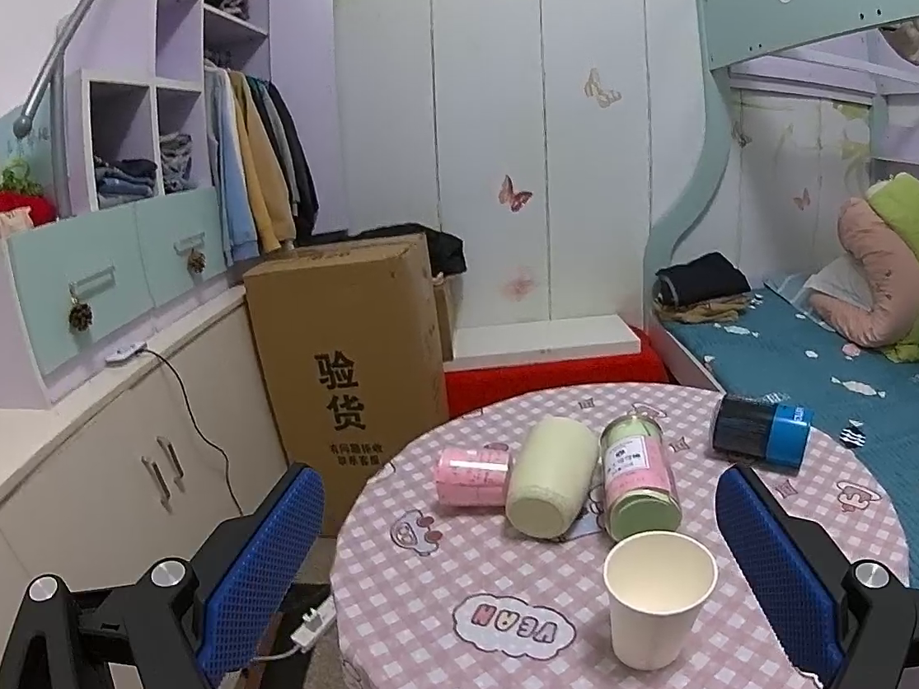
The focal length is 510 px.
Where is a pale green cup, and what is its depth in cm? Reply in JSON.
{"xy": [550, 489], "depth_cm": 42.6}
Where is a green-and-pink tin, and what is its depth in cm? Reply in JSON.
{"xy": [637, 485], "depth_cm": 41.4}
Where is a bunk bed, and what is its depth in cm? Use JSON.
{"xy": [891, 390], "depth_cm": 113.8}
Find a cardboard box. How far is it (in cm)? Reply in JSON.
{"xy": [347, 365], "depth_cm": 123.7}
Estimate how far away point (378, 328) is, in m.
1.207
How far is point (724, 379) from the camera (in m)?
1.349
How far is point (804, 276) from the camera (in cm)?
195.5
